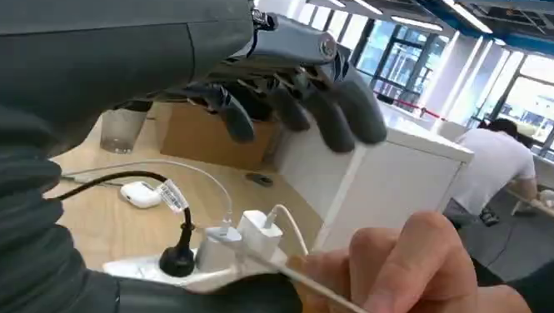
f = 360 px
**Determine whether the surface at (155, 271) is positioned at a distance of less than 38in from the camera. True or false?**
True.

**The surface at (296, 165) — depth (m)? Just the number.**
0.81

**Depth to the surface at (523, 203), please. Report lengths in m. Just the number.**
2.03

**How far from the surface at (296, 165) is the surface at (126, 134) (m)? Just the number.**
0.35

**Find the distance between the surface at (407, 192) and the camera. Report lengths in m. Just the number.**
0.45

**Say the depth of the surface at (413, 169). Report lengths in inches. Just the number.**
17

